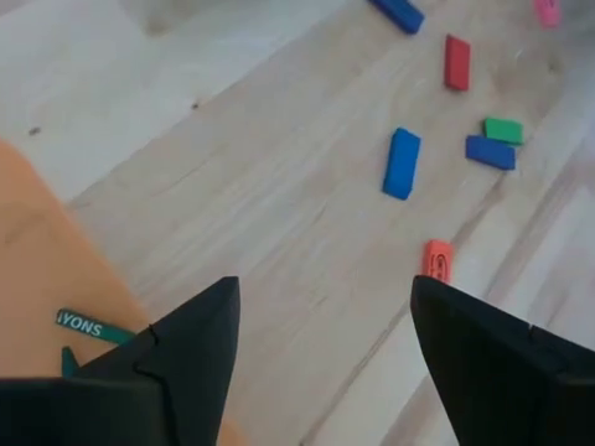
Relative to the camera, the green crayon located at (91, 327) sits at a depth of 0.196 metres.
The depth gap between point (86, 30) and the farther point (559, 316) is 0.127 metres.
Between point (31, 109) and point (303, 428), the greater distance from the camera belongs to point (303, 428).
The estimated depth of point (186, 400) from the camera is 0.066 metres.
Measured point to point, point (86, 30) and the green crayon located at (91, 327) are 0.161 metres apart.
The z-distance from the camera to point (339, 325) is 0.257 metres.
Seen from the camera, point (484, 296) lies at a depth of 0.313 metres.
